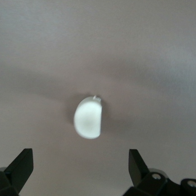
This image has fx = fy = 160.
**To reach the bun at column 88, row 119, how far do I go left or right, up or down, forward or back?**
right: 0.7 centimeters / up: 2.1 centimeters / forward: 8.4 centimeters

